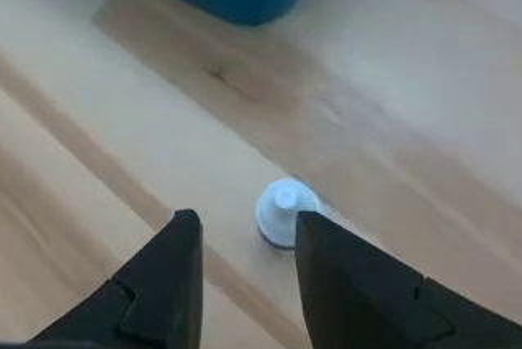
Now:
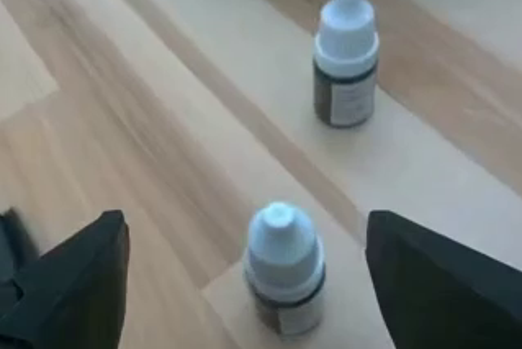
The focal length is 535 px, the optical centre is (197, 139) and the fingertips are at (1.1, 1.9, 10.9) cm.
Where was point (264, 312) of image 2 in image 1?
out of view
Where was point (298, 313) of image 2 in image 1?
out of view
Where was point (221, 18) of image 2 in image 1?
[143, 125]
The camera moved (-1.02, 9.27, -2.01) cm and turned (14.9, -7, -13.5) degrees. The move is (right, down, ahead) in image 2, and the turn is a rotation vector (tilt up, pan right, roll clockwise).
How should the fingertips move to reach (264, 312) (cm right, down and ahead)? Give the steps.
Match in image 1: out of view, so can't triangulate
Depth ≈ 13.2 cm
Right of the camera = (x − centre x) × depth ÷ focal length = (264 − 197) × 13.2 ÷ 535 = 1.7 cm
Down from the camera = (y − centre y) × depth ÷ focal length = (312 − 139) × 13.2 ÷ 535 = 4.3 cm
From the fingertips = (right, down, depth) − fingertips = (1.7, 4.3, 13.2) − (1.1, 1.9, 10.9) = (0.6, 2.4, 2.3) cm
Between the fingers? no
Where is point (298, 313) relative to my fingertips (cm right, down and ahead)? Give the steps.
Match in image 1: out of view, so can't triangulate
Depth ≈ 12.8 cm
Right of the camera = (x − centre x) × depth ÷ focal length = (298 − 197) × 12.8 ÷ 535 = 2.4 cm
Down from the camera = (y − centre y) × depth ÷ focal length = (313 − 139) × 12.8 ÷ 535 = 4.2 cm
From the fingertips = (right, down, depth) − fingertips = (2.4, 4.2, 12.8) − (1.1, 1.9, 10.9) = (1.3, 2.3, 1.9) cm
Between the fingers? no
